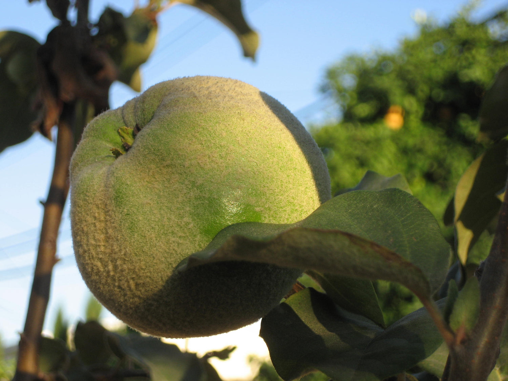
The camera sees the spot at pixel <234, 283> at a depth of 0.22 m.
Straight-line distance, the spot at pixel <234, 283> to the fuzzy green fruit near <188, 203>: 0.03 m.
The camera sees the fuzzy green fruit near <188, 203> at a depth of 0.22 m.
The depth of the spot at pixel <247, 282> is 0.23 m.
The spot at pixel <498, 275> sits 0.20 m from the camera.
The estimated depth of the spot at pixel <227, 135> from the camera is 0.23 m.
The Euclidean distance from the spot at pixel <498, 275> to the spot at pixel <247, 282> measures 0.08 m.
